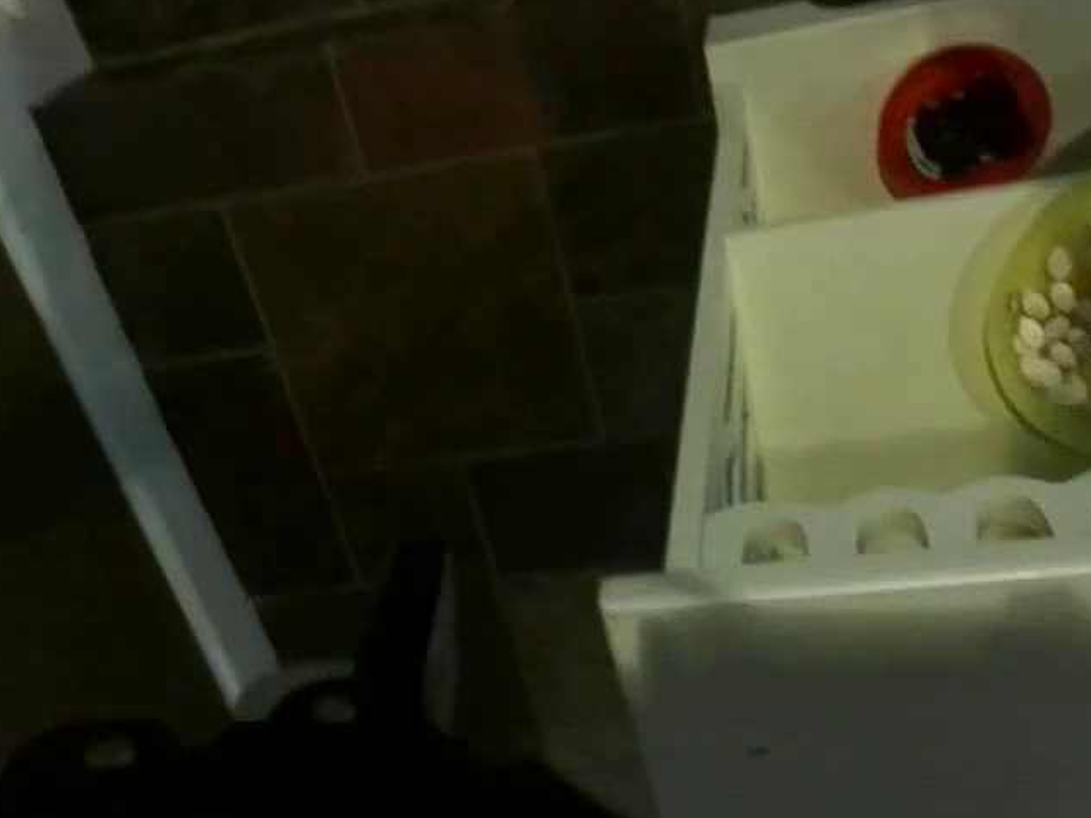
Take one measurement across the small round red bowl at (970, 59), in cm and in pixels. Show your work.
Actual span ~ 11.9 cm
Edge pixels: (877, 131), (1050, 103)
Span in the image = sqrt((1050 - 877)**2 + (131 - 103)**2) = 175 px
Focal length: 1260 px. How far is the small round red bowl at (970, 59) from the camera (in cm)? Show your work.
Depth = focal length * actual span / span in the image = 1260 * 11.9 / 175 = 85.7 cm
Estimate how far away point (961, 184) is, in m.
0.920
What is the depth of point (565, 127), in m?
1.118
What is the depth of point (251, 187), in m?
1.213
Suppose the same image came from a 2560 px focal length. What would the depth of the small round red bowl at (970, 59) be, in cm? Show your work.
Depth = focal length * actual span / span in the image = 2560 * 11.9 / 175 = 174.1 cm
